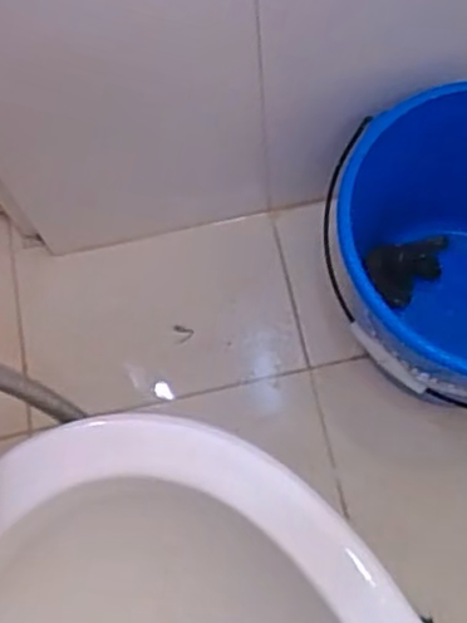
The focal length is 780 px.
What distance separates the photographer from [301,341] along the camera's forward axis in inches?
32.96

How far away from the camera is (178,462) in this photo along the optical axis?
1.451 feet

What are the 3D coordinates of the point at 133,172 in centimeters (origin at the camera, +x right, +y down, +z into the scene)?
(-10.2, -14.4, 79.4)

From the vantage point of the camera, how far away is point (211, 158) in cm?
78.8

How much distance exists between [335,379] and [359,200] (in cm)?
19.1

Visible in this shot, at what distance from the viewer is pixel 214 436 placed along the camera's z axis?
44.5 centimetres

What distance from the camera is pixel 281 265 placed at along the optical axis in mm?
850

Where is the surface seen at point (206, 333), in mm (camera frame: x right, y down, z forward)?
(-29, 22, 856)

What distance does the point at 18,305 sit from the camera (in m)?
0.879

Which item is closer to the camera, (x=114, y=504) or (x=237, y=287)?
(x=114, y=504)

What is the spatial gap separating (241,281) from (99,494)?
16.42 inches

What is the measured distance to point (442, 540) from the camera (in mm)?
800

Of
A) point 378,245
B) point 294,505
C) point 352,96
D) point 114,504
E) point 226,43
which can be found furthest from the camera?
point 378,245

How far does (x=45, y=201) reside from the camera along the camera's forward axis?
81.4 cm

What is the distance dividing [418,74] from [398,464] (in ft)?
1.299

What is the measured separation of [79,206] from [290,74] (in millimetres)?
273

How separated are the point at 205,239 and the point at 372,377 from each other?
0.777ft

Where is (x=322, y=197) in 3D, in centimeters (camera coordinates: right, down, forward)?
(10.3, -13.3, 89.3)

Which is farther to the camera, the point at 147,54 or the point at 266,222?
the point at 266,222

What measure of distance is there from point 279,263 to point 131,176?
0.187m

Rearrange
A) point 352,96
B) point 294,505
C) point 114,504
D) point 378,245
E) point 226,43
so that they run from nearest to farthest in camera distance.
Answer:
point 294,505 → point 114,504 → point 226,43 → point 352,96 → point 378,245

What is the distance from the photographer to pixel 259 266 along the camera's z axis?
0.855 m

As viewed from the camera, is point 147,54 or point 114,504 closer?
point 114,504
